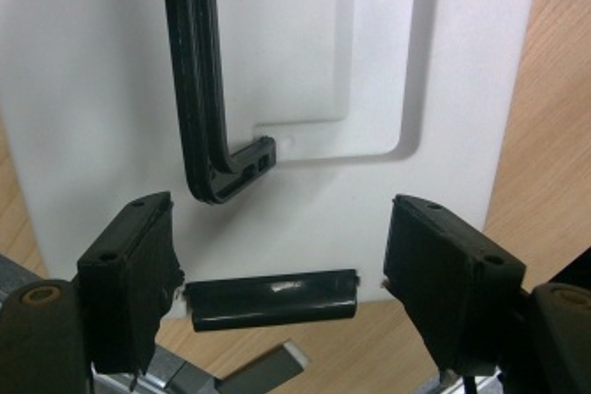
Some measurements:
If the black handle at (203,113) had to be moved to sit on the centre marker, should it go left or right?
right
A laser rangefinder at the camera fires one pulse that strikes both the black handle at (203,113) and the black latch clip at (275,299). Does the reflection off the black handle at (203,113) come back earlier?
yes
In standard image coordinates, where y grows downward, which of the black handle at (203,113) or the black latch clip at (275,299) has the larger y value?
the black latch clip
